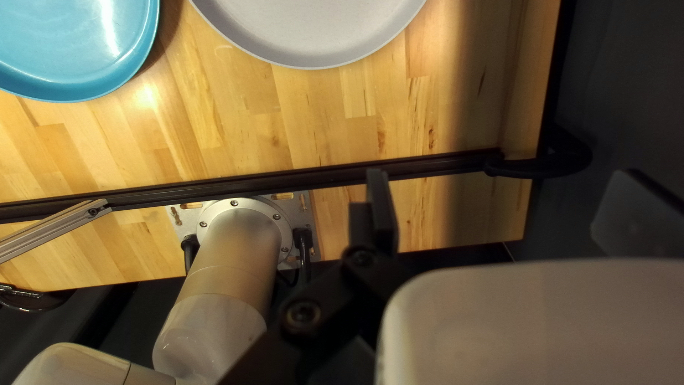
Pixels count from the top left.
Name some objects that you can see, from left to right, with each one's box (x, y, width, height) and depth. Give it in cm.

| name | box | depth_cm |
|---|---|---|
| blue plate | [0, 0, 159, 102] | 38.5 |
| black metal rail | [0, 148, 503, 76] | 45.4 |
| gray plate | [191, 0, 235, 69] | 38.2 |
| black clamp | [484, 124, 108, 55] | 43.0 |

